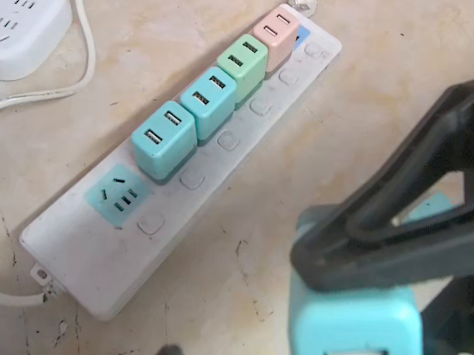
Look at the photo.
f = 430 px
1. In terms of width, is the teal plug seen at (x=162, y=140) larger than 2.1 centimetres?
yep
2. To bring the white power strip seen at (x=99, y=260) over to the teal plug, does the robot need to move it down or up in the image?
up
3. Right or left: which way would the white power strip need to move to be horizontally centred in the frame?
right
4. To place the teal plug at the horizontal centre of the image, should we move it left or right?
right
